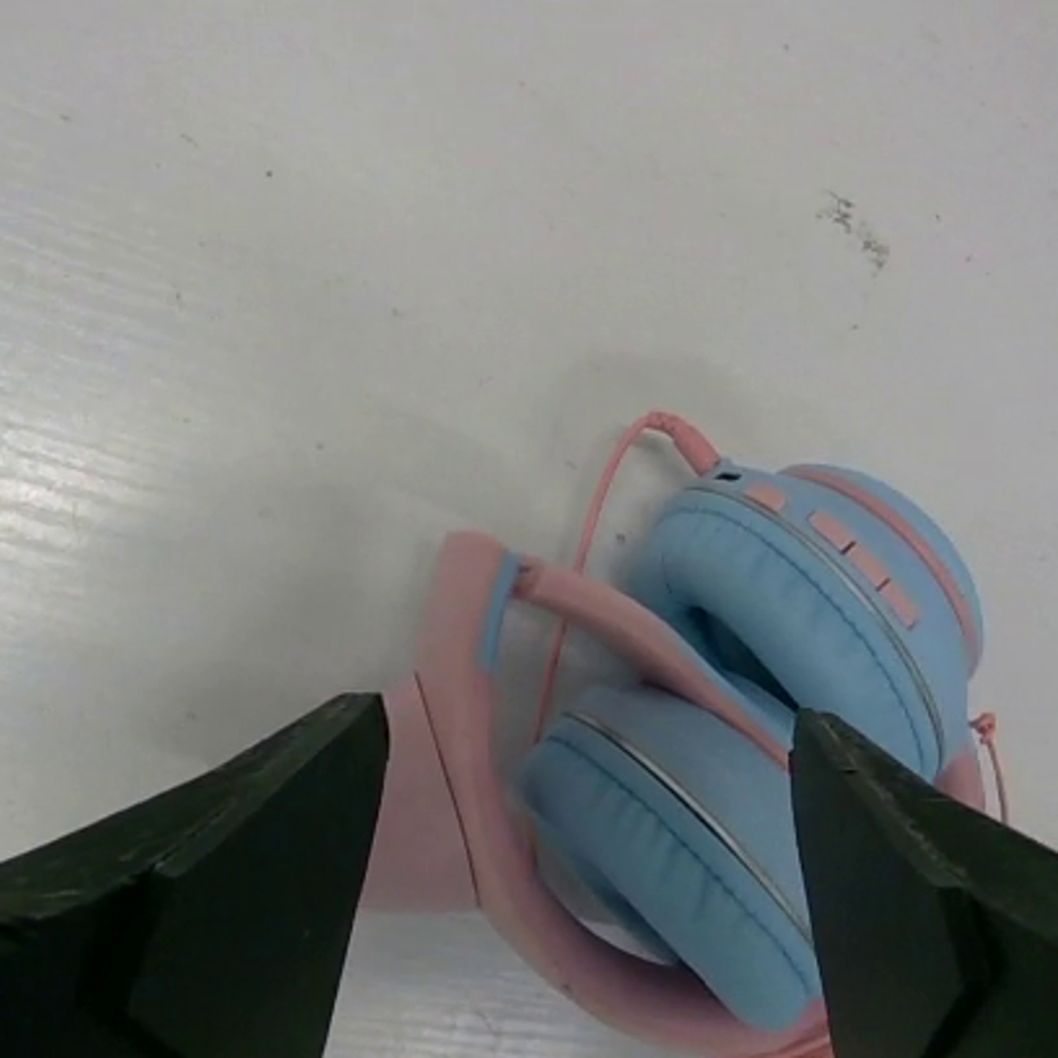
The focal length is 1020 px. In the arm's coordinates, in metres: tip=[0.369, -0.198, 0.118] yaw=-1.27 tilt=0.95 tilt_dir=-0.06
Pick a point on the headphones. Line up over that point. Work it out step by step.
Headphones: at (792, 589)
Going straight down, the gripper lands at: (482, 698)
Offset right in the picture ≈ 0.062 m
Offset up in the picture ≈ 0.021 m
Picture right, in the arm's axes = (cos(yaw), sin(yaw)) = (cos(-1.27), sin(-1.27)) = (0.296, -0.955)
Picture up, in the arm's axes = (-sin(yaw), cos(yaw)) = (0.955, 0.296)
Move = offset right × picture right + offset up × picture up = 0.062 × (0.296, -0.955) + 0.021 × (0.955, 0.296) = (0.038, -0.053) m
Goal = tip + move = (0.369, -0.198) + (0.038, -0.053) = (0.407, -0.251) m
Length of the move = √(0.038² + (-0.053)²) = 0.065 m
Lined up before the move (within 0.02 m)? 0.065 ≥ 0.02, so no
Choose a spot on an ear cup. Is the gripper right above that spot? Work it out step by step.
Ear cup: at (641, 787)
Going straight down, the gripper lands at: (482, 698)
Offset right in the picture ≈ 0.030 m
Offset up in the picture ≈ -0.018 m
Picture right, in the arm's axes = (cos(yaw), sin(yaw)) = (cos(-1.27), sin(-1.27)) = (0.296, -0.955)
Picture up, in the arm's axes = (-sin(yaw), cos(yaw)) = (0.955, 0.296)
Move = offset right × picture right + offset up × picture up = 0.030 × (0.296, -0.955) + (-0.018) × (0.955, 0.296) = (-0.008, -0.034) m
Goal = tip + move = (0.369, -0.198) + (-0.008, -0.034) = (0.361, -0.232) m
Length of the move = √((-0.008)² + (-0.034)²) = 0.035 m
Lined up (within 0.02 m)? 0.035 ≥ 0.02, so no
